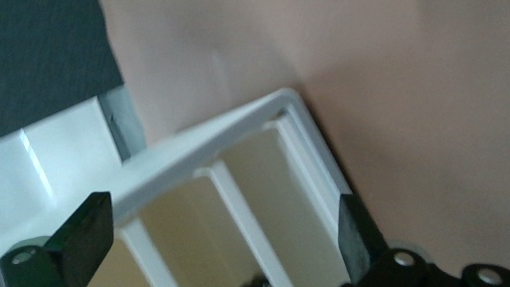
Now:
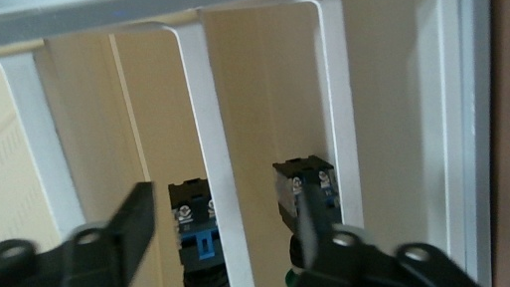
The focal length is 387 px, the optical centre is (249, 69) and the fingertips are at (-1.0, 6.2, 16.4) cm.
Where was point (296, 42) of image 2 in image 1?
[208, 197]
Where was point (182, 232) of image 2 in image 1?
out of view
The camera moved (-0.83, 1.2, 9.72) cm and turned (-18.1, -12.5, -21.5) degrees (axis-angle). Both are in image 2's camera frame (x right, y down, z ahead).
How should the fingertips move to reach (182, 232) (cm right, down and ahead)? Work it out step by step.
Same point in image 1: out of view, so can't triangulate
Depth by eye ≈ 21.5 cm
Right of the camera = (x - centre x) · depth / focal length = (182 - 249) · 21.5 / 387 = -3.7 cm
Down from the camera = (y - centre y) · depth / focal length = (232 - 69) · 21.5 / 387 = 9.1 cm
Offset = (right, down, depth) - fingertips = (-3.7, 9.1, 21.5) - (-1.0, 6.2, 16.4) = (-2.7, 2.9, 5.1) cm
If I closed now, would that point be between the fingertips? no
